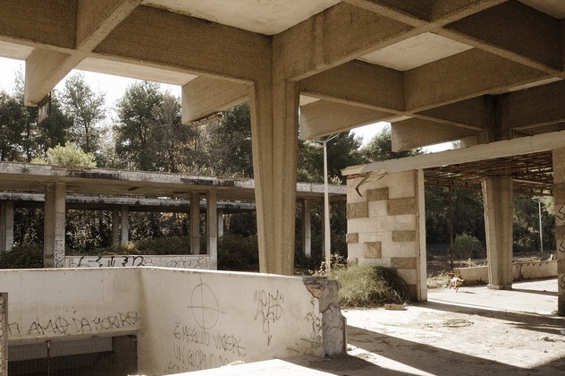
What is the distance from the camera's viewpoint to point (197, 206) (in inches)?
1141

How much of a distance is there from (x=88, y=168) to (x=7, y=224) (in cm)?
1025

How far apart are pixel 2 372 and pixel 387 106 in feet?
36.4

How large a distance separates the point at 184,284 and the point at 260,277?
379 cm

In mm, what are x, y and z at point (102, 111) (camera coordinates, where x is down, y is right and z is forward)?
(-7733, -18269, 51272)

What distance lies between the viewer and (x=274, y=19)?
435 inches

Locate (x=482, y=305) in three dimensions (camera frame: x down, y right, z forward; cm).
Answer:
(329, 559, 1417)

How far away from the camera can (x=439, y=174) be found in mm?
16409

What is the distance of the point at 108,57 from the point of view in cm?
998

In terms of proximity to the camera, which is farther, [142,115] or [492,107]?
[142,115]

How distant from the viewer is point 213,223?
28.2 m

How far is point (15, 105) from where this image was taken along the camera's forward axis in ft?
147

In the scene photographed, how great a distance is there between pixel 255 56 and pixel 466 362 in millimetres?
7853

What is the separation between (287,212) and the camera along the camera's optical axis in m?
12.2

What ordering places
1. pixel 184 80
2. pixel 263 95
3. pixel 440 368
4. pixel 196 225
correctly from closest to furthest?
pixel 440 368, pixel 263 95, pixel 184 80, pixel 196 225

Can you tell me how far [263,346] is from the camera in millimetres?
9093

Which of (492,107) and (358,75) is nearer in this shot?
(358,75)

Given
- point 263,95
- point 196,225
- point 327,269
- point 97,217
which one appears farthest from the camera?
point 97,217

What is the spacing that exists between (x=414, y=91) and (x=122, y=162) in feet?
128

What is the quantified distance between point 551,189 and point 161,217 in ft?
111

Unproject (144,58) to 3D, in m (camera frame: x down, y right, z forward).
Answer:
(-2.60, -2.78, 10.23)

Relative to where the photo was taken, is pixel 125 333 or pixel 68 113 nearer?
pixel 125 333

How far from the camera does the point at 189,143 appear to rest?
48.1m
